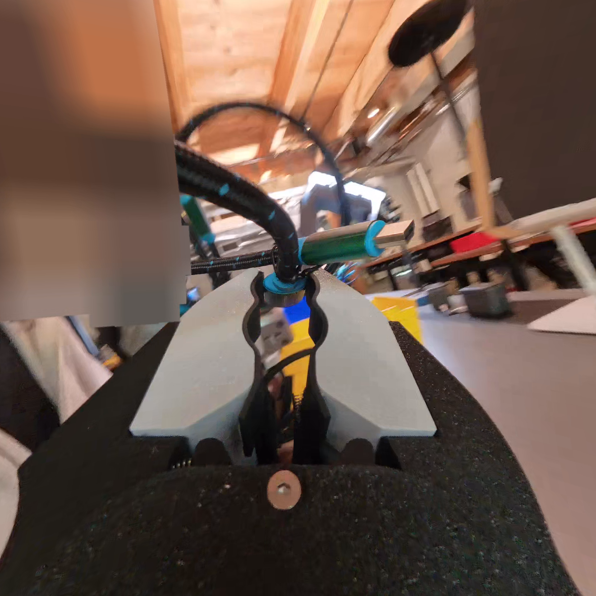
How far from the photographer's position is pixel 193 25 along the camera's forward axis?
2.53 metres

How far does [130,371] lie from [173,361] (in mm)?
11

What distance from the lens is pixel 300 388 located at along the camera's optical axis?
1.403ft

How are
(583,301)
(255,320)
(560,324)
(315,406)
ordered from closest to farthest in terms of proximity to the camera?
(315,406) → (255,320) → (560,324) → (583,301)

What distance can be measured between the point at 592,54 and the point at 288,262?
0.52 m

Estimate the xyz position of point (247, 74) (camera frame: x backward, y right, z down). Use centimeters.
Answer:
(-334.0, -61.3, -265.3)

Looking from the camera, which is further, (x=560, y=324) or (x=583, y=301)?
(x=583, y=301)

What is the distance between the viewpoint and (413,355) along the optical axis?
0.08 m

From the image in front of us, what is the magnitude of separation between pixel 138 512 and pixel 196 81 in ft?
13.53

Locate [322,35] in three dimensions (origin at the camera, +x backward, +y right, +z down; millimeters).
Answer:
(-3171, 262, -2946)

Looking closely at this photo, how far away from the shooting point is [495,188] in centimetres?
48.8

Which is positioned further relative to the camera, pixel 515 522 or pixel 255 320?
pixel 255 320

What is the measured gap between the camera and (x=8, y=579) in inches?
1.69

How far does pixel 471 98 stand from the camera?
4516 mm

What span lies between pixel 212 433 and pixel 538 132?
576 millimetres

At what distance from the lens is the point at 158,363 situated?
0.08m

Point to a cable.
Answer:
(243, 191)

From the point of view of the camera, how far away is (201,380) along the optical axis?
74 mm
